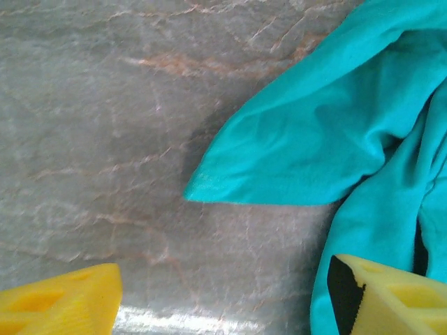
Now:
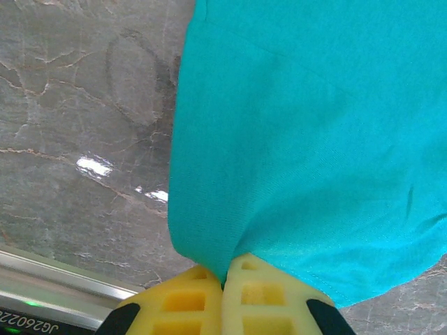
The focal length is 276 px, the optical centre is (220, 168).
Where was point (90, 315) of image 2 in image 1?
out of view
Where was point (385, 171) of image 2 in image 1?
out of view
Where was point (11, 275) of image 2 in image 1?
out of view
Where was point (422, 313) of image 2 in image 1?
out of view
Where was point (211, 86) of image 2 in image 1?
out of view
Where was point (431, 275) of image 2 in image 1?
out of view
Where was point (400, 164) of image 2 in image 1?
out of view
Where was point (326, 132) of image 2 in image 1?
out of view
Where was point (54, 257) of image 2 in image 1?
out of view
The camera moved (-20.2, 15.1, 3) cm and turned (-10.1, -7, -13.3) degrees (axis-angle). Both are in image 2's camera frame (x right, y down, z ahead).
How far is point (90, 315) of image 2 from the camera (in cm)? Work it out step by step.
Same point in image 1: out of view, so can't triangulate
Depth by eye ~ 16.2 cm
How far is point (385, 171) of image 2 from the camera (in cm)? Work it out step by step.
Same point in image 1: out of view, so can't triangulate
Depth by eye ~ 14.9 cm
